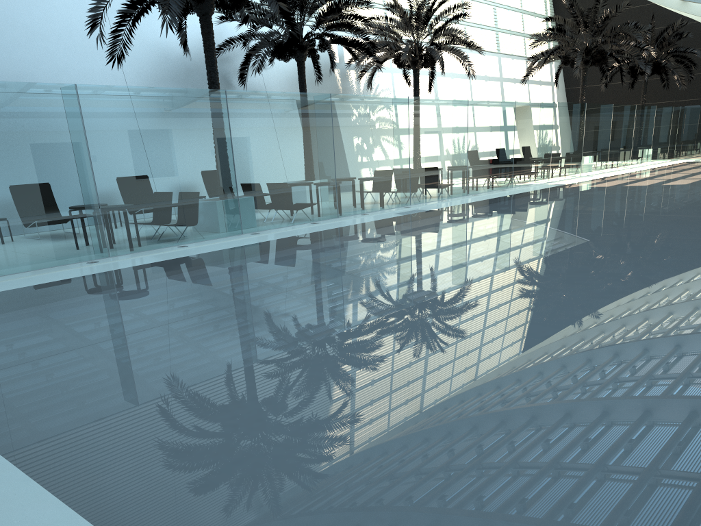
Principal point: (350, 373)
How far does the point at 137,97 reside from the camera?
9.89 metres

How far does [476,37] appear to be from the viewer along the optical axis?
95.8ft

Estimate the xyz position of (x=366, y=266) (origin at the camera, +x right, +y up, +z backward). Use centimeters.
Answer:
(22, 149, -825)

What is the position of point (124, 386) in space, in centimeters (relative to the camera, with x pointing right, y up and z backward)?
(-164, -9, -432)

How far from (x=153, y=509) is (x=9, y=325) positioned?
4.48 meters

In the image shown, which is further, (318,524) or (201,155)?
(201,155)

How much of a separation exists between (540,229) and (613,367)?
7.21 metres

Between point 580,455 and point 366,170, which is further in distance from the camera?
point 366,170

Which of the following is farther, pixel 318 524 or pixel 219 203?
pixel 219 203

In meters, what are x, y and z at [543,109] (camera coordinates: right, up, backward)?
(6.60, 9.01, -20.36)

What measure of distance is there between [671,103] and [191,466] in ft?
125

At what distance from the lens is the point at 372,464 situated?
3.06 meters

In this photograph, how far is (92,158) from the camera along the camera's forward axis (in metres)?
9.54

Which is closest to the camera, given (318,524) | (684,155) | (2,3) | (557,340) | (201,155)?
(318,524)

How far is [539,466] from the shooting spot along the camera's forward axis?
116 inches

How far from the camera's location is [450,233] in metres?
10.8

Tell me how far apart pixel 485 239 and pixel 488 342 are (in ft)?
18.3

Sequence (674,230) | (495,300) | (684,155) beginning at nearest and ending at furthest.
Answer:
1. (495,300)
2. (674,230)
3. (684,155)

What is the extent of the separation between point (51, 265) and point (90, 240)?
767 millimetres

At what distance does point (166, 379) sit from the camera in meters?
4.41

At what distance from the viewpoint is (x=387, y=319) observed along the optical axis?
18.4ft

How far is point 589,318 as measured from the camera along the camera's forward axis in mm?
5270

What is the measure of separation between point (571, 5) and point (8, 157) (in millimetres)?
22254
